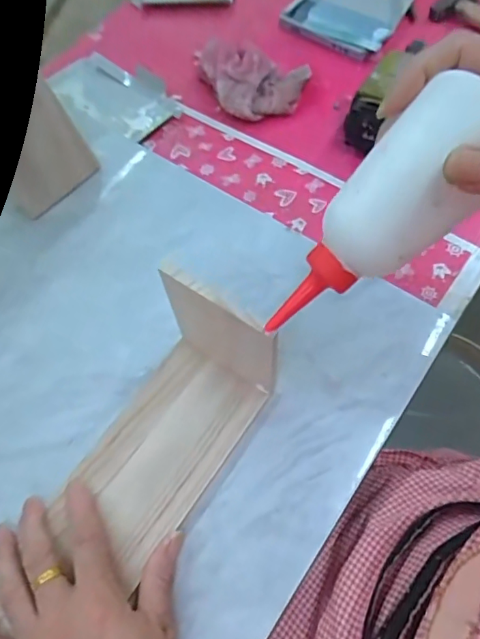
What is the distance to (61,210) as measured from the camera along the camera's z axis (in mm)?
484

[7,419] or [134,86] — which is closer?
[7,419]

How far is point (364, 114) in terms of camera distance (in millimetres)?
476

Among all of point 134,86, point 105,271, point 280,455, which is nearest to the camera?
point 280,455

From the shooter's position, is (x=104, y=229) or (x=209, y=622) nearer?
(x=209, y=622)

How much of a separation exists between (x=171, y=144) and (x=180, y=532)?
0.40 meters

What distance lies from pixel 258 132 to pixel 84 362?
31.2 centimetres

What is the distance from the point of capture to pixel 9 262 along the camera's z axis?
1.476ft

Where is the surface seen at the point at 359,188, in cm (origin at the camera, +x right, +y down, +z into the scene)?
(6.0, -6.6, 24.6)

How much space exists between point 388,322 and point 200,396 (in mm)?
173

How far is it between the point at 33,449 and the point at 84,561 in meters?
0.11

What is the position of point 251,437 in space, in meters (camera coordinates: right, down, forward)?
(0.009, 0.091, 0.377)

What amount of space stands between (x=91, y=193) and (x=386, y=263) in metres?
0.34

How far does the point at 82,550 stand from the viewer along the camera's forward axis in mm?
316

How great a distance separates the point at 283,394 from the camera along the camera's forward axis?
39.0 centimetres

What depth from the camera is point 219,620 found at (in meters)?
0.33

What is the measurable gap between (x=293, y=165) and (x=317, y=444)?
0.30 m

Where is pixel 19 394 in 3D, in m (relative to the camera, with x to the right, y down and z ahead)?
(-0.181, 0.061, 0.403)

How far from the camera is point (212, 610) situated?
33.0 cm

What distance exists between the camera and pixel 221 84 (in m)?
0.55

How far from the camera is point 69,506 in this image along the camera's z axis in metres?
0.35

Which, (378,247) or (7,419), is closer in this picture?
(378,247)

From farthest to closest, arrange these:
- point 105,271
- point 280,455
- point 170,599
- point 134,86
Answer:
point 134,86 → point 105,271 → point 280,455 → point 170,599
